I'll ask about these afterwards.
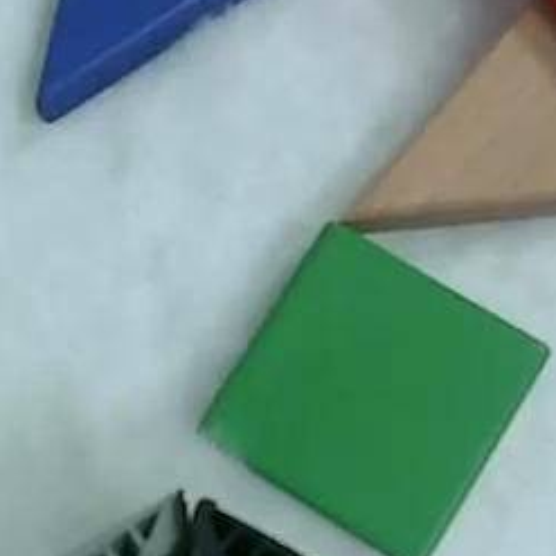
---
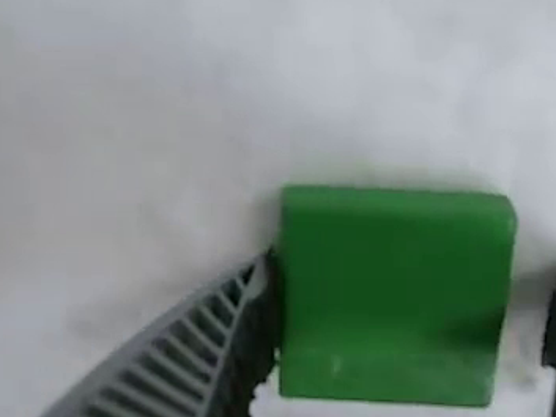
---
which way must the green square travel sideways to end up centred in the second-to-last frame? Left
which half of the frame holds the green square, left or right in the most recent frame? Right
